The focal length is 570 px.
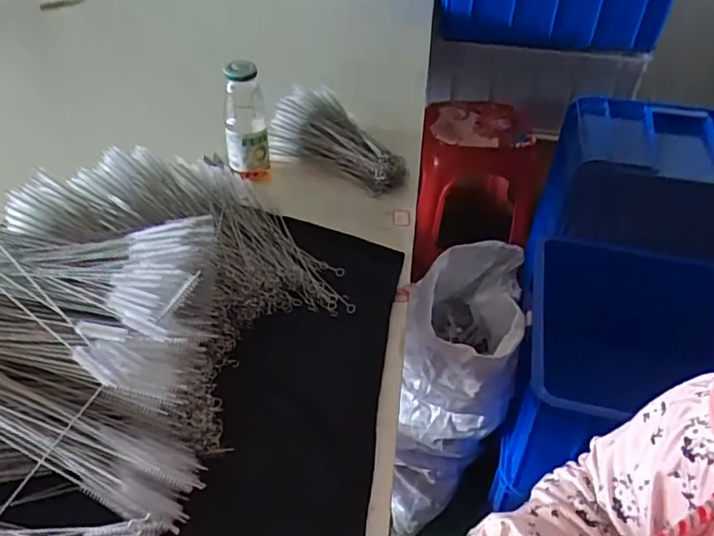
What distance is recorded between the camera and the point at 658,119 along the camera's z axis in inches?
44.90

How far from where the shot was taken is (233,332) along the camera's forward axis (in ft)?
1.954

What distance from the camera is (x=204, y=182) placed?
2.405 ft

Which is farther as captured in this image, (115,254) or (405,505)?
(405,505)

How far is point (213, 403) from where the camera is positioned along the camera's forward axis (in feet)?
1.692

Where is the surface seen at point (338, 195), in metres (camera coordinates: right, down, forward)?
(-0.029, -0.111, 0.875)

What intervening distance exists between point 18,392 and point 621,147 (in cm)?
106.7

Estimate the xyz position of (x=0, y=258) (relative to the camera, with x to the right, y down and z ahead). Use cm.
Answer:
(-32.8, -0.9, 52.3)

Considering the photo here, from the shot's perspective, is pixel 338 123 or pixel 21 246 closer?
pixel 21 246

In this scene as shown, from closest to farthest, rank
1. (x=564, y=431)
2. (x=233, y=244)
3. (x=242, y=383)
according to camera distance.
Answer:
1. (x=242, y=383)
2. (x=233, y=244)
3. (x=564, y=431)

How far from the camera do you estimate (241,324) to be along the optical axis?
60.7 centimetres

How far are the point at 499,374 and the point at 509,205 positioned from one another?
93.1 centimetres

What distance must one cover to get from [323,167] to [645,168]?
0.640 meters

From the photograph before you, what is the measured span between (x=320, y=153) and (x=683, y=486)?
2.270 ft

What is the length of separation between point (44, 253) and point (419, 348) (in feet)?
1.626

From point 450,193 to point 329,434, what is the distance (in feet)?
3.440

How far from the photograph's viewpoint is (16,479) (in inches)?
17.71

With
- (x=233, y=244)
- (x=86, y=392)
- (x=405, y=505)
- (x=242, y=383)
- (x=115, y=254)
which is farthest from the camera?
(x=405, y=505)

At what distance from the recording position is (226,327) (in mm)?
591

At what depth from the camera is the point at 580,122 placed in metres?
1.167

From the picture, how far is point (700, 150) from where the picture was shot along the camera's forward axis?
1126 millimetres

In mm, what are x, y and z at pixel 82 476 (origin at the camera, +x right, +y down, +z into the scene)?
(-207, 157, 430)

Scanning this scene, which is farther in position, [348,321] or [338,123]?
[338,123]
